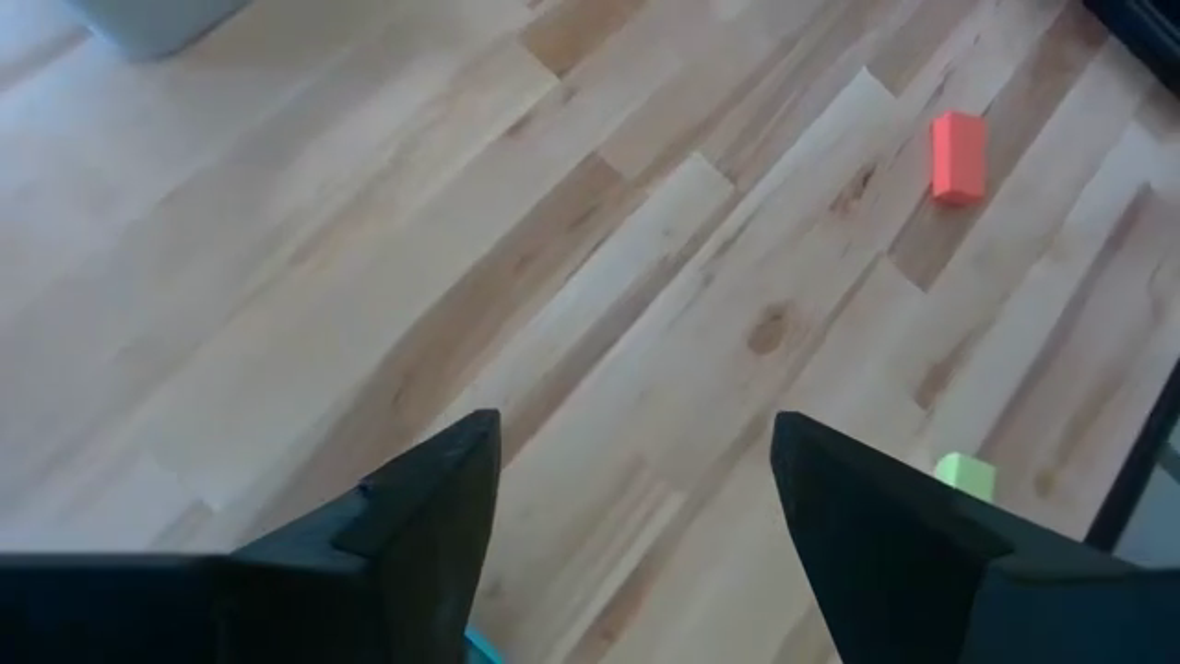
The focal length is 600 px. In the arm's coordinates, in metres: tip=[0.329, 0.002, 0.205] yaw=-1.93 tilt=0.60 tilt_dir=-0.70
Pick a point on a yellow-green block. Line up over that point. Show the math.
Yellow-green block: at (961, 469)
Where the gripper would land: (523, 458)
Offset right in the image ~ 0.260 m
Offset up in the image ~ -0.006 m
Image right, in the arm's axes = (cos(yaw), sin(yaw)) = (cos(-1.93), sin(-1.93)) = (-0.352, -0.936)
Image up, in the arm's axes = (-sin(yaw), cos(yaw)) = (0.936, -0.352)
Move = offset right * image right + offset up * image up = 0.260 * (-0.352, -0.936) + (-0.006) * (0.936, -0.352) = (-0.097, -0.241) m
New position = tip + move = (0.329, 0.002) + (-0.097, -0.241) = (0.232, -0.239) m
Distance to move = sqrt((-0.097)**2 + (-0.241)**2) = 0.260 m
Already lined up (within 0.02 m)? 0.260 >= 0.02, so no
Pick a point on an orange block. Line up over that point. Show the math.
Orange block: at (955, 130)
Where the gripper would land: (523, 458)
Offset right in the image ~ 0.289 m
Offset up in the image ~ 0.222 m
Image right, in the arm's axes = (cos(yaw), sin(yaw)) = (cos(-1.93), sin(-1.93)) = (-0.352, -0.936)
Image up, in the arm's axes = (-sin(yaw), cos(yaw)) = (0.936, -0.352)
Move = offset right * image right + offset up * image up = 0.289 * (-0.352, -0.936) + 0.222 * (0.936, -0.352) = (0.106, -0.349) m
New position = tip + move = (0.329, 0.002) + (0.106, -0.349) = (0.435, -0.347) m
Distance to move = sqrt(0.106**2 + (-0.349)**2) = 0.365 m
Already lined up (within 0.02 m)? 0.365 >= 0.02, so no
